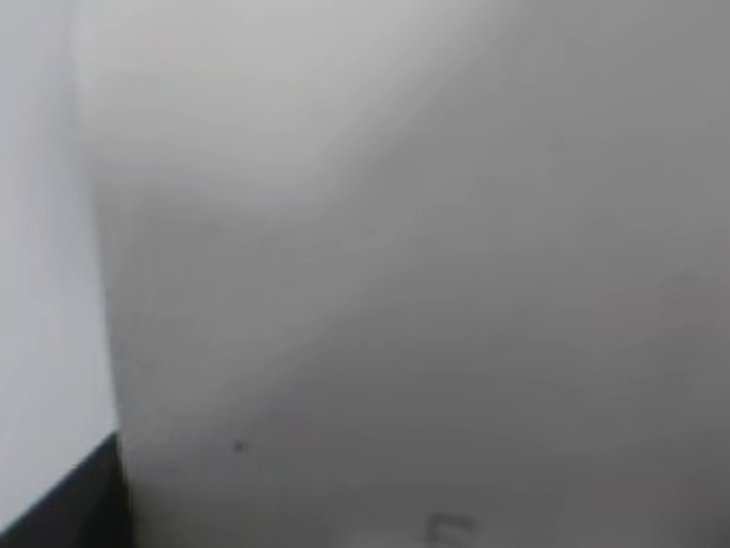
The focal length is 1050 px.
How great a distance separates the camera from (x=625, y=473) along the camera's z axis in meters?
0.092

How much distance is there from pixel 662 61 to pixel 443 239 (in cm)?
2.2

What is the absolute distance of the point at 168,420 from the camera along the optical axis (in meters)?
0.096

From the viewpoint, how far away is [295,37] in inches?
3.22

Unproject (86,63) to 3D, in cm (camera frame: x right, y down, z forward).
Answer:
(-2.2, -1.7, 8.6)

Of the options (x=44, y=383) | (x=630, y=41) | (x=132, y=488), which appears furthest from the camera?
(x=44, y=383)

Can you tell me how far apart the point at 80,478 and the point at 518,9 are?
0.060 meters

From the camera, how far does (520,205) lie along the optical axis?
0.277 ft

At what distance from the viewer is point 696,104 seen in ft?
0.263

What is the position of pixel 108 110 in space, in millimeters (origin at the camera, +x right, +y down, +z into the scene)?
(-20, -13, 86)

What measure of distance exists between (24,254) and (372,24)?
8.2 cm

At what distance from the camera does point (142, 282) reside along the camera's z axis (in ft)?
0.300

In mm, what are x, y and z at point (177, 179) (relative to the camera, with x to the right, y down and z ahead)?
(-15, -8, 87)

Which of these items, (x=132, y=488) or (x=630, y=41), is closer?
(x=630, y=41)

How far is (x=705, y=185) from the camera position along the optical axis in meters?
0.082

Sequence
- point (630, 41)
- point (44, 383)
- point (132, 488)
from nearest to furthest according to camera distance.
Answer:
point (630, 41) → point (132, 488) → point (44, 383)

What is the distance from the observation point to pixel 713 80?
0.080 metres

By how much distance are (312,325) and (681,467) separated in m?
0.035

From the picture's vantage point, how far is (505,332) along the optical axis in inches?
3.48

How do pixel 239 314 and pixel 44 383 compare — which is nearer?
pixel 239 314
